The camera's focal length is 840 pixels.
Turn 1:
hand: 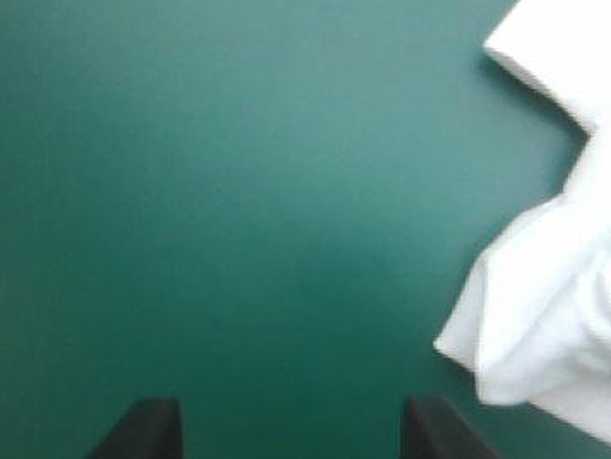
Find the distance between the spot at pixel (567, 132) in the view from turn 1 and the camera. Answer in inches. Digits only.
7.2
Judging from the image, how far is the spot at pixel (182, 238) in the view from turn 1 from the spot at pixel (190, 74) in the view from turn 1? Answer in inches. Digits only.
1.5
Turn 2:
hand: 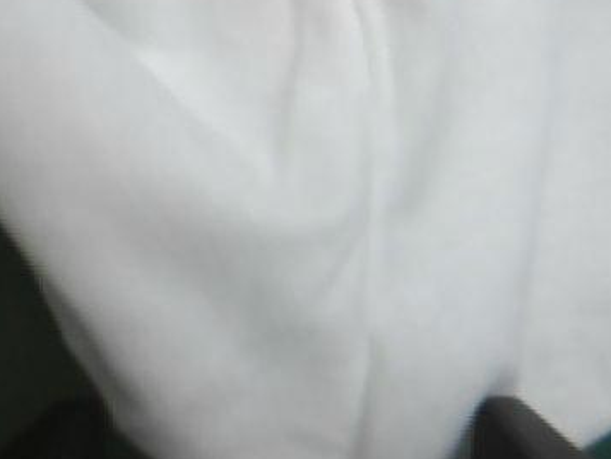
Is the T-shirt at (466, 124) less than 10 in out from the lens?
yes
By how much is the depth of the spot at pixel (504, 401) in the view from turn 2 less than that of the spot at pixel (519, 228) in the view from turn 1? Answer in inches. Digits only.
2.6
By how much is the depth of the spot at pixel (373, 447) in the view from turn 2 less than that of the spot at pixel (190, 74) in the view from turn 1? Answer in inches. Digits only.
3.4
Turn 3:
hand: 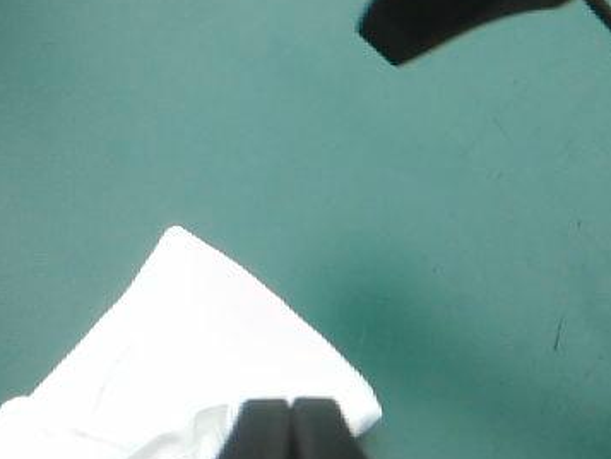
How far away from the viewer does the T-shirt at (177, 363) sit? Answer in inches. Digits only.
17.5
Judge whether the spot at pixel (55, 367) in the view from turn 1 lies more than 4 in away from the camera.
yes
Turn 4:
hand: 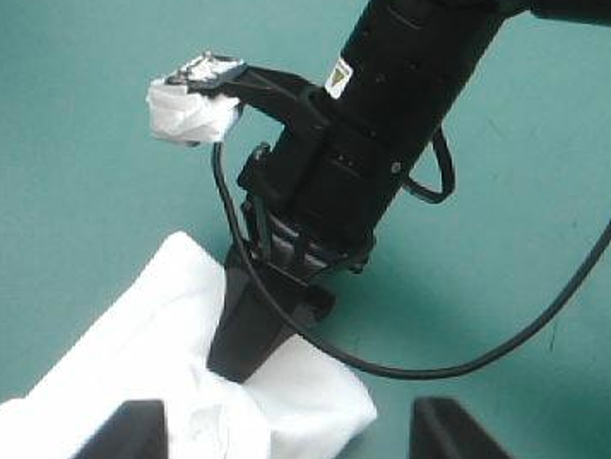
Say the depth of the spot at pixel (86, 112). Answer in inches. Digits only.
20.8
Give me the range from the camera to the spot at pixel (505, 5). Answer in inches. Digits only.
12.9
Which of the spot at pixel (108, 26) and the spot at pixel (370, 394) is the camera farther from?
spot at pixel (108, 26)
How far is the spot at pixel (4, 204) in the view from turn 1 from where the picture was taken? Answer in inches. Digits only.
7.7
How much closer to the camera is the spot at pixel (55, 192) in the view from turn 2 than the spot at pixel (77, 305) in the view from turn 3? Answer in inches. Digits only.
14.8
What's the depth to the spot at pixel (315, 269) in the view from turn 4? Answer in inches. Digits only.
15.8
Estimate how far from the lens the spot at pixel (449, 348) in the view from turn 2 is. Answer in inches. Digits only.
4.5
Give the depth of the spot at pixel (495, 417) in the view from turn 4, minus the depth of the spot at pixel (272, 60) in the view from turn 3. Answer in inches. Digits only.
-3.8
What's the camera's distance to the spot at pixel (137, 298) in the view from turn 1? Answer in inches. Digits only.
7.6
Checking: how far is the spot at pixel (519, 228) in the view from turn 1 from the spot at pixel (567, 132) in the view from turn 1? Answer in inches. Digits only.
0.9
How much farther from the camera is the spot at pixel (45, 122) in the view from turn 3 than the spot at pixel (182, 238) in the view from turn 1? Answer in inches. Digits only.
13.0
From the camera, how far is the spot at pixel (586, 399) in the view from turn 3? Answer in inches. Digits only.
18.3
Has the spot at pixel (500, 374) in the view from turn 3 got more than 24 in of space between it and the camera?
no
